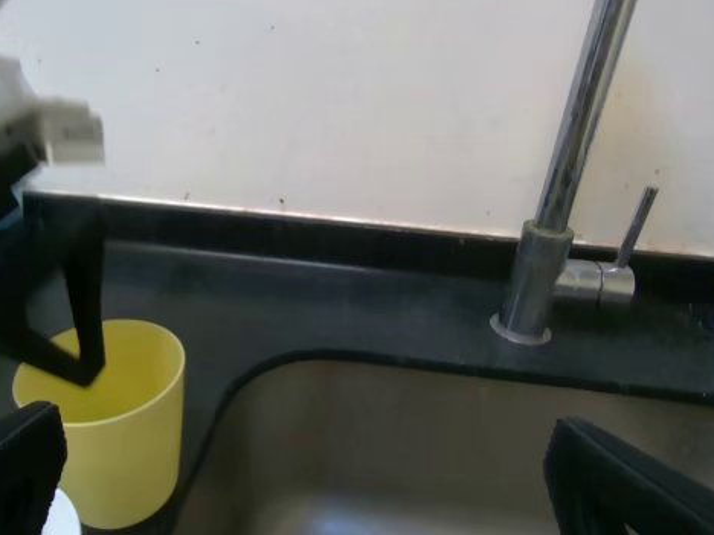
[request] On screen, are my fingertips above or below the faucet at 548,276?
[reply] Below
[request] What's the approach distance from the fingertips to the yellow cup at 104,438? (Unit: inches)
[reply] 3.0 inches
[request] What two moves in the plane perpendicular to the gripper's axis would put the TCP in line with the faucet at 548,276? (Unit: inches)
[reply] 6.9 inches right; 4.3 inches down
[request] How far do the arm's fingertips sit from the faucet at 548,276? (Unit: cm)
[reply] 33.2 centimetres
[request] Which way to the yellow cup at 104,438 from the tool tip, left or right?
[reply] Left
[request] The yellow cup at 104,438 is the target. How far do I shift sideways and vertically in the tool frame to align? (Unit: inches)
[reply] 3.4 inches left; 3.3 inches down
